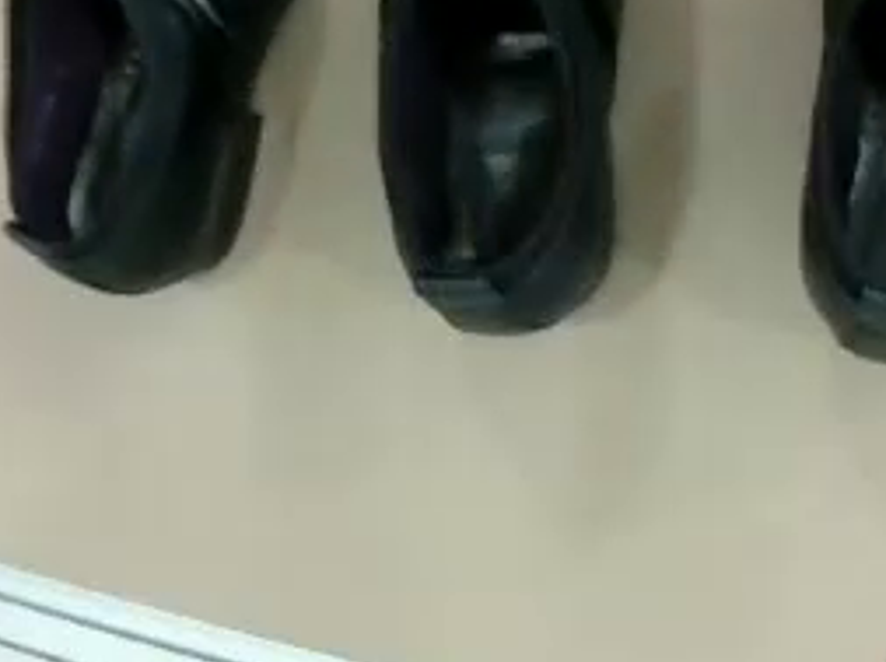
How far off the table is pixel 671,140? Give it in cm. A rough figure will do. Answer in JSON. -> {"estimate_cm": 0}
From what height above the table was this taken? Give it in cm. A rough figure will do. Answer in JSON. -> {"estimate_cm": 46}
